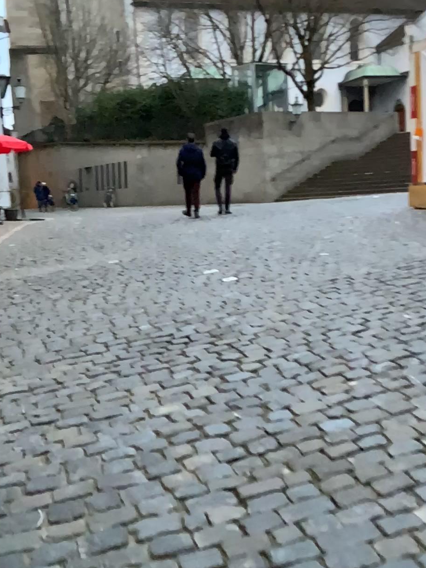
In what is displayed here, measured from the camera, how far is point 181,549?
242 cm

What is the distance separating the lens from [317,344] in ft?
14.4

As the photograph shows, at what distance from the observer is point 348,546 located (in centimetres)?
231

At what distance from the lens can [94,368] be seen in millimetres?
4499

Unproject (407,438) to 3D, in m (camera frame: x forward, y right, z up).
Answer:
(3.02, 0.80, -0.64)

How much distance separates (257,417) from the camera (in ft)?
11.3

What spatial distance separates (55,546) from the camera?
254cm

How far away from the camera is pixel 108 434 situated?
3.45 metres

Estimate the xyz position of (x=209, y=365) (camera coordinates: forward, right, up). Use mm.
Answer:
(4273, -21, -468)

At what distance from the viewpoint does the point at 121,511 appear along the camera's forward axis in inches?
107

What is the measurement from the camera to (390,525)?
239 cm

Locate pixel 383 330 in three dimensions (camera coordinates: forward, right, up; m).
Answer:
(4.49, 1.05, -0.29)
